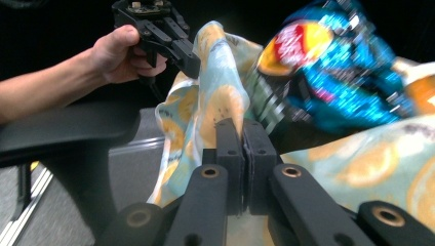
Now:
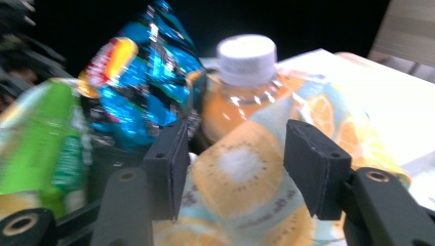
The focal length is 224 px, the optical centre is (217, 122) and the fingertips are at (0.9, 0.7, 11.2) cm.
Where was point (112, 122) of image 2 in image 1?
[323, 102]
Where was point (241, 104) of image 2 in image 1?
out of view
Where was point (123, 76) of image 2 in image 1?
[326, 58]
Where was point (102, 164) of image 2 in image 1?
[293, 136]
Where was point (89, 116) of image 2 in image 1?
[282, 92]
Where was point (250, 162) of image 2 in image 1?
out of view
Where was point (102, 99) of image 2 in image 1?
[307, 78]
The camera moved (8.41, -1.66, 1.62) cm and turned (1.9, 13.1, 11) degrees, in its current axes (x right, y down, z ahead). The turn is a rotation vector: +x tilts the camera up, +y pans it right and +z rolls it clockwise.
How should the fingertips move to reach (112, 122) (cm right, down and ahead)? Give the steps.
Match in image 1: (323, 102)
Lens distortion: small
With the camera's turn undone = (323, 102) rotated by (-1.9, -13.1, -11) degrees = (261, 97)
Shift in x = 261 − 112 = 149 px
Pixels from centre = 261 − 217 = 44 px
Depth = (focal length × move right − pixels from centre × move ahead) / shift = (224 × 8.41 − 44 × 1.62) / 149 = (1883.84 − 71.28) / 149 = 1812.56 / 149 = 12.2 cm
Right of the camera = (x − centre x) × depth / focal length = (112 − 217) × 12.2 / 224 = -5.7 cm
Down from the camera = (y − centre y) × depth / focal length = (122 − 122) × 12.2 / 224 = 0.0 cm
Offset = (right, down, depth) − fingertips = (-5.7, 0.0, 12.2) − (0.9, 0.7, 11.2) = (-6.6, -0.7, 1.0) cm
Between the fingers? no
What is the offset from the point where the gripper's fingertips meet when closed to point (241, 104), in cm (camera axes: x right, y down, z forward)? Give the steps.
Match in image 1: out of view, so can't triangulate
Depth ≈ 12.1 cm
Right of the camera = (x − centre x) × depth / focal length = (241 − 217) × 12.1 / 224 = 1.3 cm
Down from the camera = (y − centre y) × depth / focal length = (104 − 122) × 12.1 / 224 = -1.0 cm
Offset = (right, down, depth) − fingertips = (1.3, -1.0, 12.1) − (0.9, 0.7, 11.2) = (0.4, -1.7, 0.9) cm
Between the fingers? maybe
